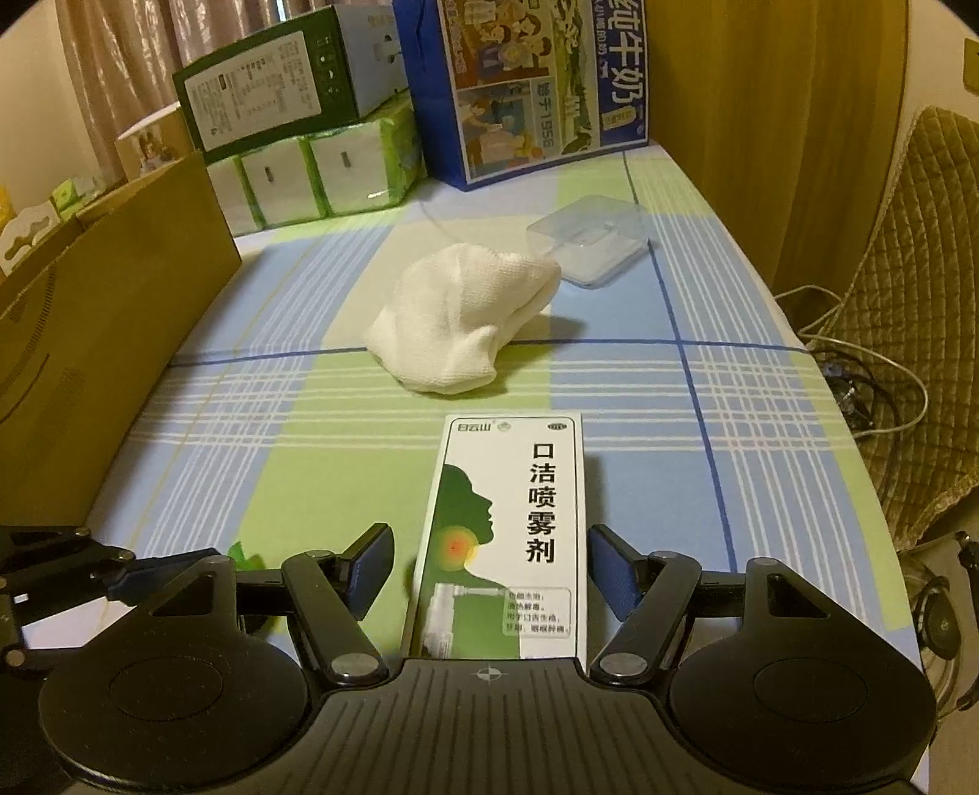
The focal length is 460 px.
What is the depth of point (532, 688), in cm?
5.4
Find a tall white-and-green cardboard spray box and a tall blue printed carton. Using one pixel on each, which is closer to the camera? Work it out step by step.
Tall white-and-green cardboard spray box: at (509, 526), depth ~ 13.1 cm
Tall blue printed carton: at (527, 86), depth ~ 37.3 cm
Comparison: 13.1 < 37.3
Closer: tall white-and-green cardboard spray box
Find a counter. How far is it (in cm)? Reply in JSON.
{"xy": [703, 342], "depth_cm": 24.8}
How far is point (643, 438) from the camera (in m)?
0.209
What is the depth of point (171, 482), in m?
0.224
